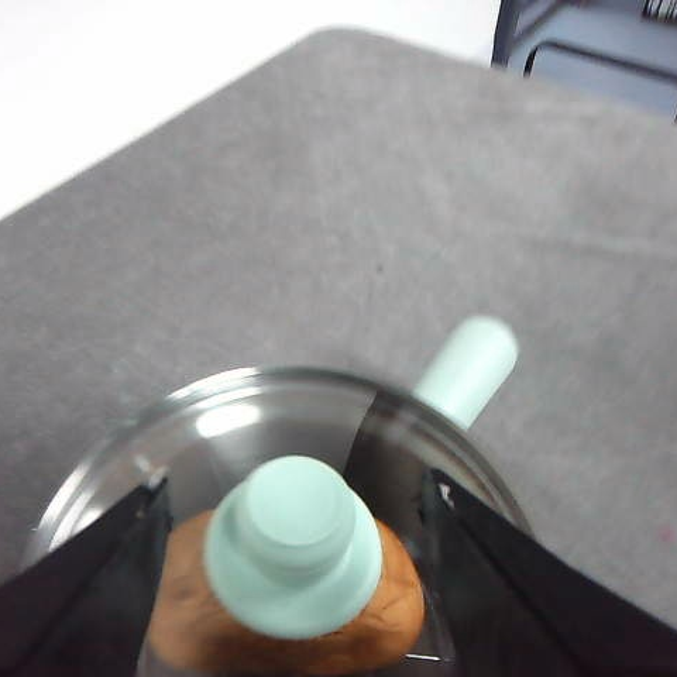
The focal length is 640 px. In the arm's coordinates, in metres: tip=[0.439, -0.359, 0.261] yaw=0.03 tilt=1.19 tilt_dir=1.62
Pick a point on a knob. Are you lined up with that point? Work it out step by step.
Knob: at (295, 543)
Going straight down, the gripper lands at: (313, 640)
Offset right in the picture ≈ -0.004 m
Offset up in the picture ≈ 0.014 m
Picture right, in the arm's axes = (cos(yaw), sin(yaw)) = (cos(0.03), sin(0.03)) = (1.000, 0.030)
Picture up, in the arm's axes = (-sin(yaw), cos(yaw)) = (-0.030, 1.000)
Move = offset right · picture right + offset up · picture up = -0.004 · (1.000, 0.030) + 0.014 · (-0.030, 1.000) = (-0.004, 0.014) m
Target = tip + move = (0.439, -0.359) + (-0.004, 0.014) = (0.435, -0.345) m
Distance to move = √((-0.004)² + 0.014²) = 0.015 m
Lined up (within 0.02 m)? 0.015 < 0.02, so yes
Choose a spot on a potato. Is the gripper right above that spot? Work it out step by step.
Potato: at (391, 611)
Going straight down, the gripper lands at: (313, 640)
Offset right in the picture ≈ 0.023 m
Offset up in the picture ≈ 0.016 m
Picture right, in the arm's axes = (cos(yaw), sin(yaw)) = (cos(0.03), sin(0.03)) = (1.000, 0.030)
Picture up, in the arm's axes = (-sin(yaw), cos(yaw)) = (-0.030, 1.000)
Move = offset right · picture right + offset up · picture up = 0.023 · (1.000, 0.030) + 0.016 · (-0.030, 1.000) = (0.023, 0.017) m
Target = tip + move = (0.439, -0.359) + (0.023, 0.017) = (0.462, -0.342) m
Distance to move = √(0.023² + 0.017²) = 0.029 m
Lined up (within 0.02 m)? 0.029 ≥ 0.02, so no
